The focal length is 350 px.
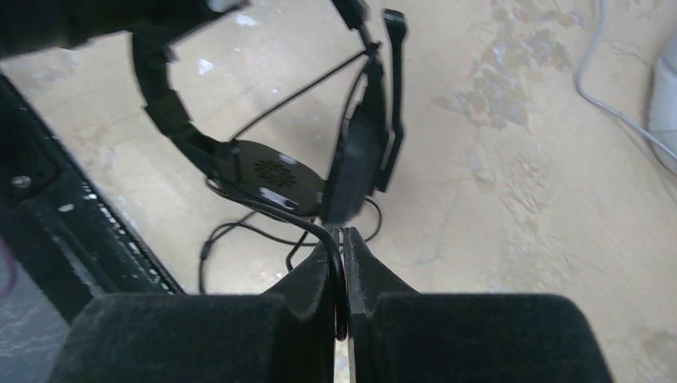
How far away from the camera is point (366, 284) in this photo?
0.08 meters

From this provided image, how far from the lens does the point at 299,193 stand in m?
0.26

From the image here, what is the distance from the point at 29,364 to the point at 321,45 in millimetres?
487

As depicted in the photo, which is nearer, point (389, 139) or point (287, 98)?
point (389, 139)

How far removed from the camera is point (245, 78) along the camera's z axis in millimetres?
395

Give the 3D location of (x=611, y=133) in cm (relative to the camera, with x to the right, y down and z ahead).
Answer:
(32.0, -7.7, 41.3)

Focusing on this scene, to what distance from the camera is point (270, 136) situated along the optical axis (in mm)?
398

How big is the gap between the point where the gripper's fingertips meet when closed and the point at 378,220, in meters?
0.26

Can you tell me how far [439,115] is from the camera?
40.5cm

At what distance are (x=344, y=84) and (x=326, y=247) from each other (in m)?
0.32

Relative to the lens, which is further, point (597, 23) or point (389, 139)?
point (597, 23)

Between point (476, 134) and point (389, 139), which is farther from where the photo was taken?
point (476, 134)

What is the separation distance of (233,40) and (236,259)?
0.25 m

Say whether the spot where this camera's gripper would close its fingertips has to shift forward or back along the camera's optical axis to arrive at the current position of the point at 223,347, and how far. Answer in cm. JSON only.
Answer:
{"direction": "back", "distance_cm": 11.8}

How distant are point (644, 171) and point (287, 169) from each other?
17.03 inches

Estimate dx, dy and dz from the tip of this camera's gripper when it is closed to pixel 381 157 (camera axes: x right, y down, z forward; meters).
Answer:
(0.025, -0.041, 0.080)

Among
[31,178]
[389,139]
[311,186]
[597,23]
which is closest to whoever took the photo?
[389,139]

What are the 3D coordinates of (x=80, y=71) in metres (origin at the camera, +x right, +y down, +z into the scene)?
(-0.300, -0.143, 0.388)

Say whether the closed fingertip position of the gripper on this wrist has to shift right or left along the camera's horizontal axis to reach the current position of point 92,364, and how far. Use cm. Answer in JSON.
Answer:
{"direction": "left", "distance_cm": 2.1}

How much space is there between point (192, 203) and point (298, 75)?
192 millimetres

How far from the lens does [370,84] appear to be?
20.5 centimetres

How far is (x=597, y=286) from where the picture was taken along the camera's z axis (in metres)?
0.42

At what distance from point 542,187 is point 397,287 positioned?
1.309ft

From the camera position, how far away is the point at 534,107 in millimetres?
408

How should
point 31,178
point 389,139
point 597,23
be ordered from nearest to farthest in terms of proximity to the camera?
point 389,139 → point 31,178 → point 597,23

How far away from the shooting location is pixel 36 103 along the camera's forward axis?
387 millimetres

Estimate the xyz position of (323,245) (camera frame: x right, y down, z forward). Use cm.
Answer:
(-0.7, 1.6, 11.6)
